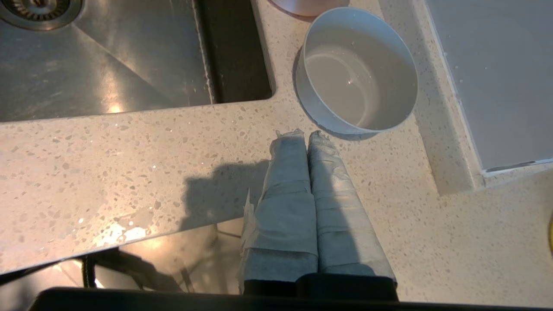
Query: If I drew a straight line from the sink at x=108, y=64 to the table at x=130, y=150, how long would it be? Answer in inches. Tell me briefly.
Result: Approximately 11.9 in.
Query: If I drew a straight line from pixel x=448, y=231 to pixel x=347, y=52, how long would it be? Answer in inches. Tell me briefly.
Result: Approximately 8.5 in.
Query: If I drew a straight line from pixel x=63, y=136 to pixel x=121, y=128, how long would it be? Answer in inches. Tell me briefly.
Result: Approximately 1.5 in.
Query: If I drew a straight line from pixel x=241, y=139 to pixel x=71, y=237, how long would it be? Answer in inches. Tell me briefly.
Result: Approximately 5.4 in.
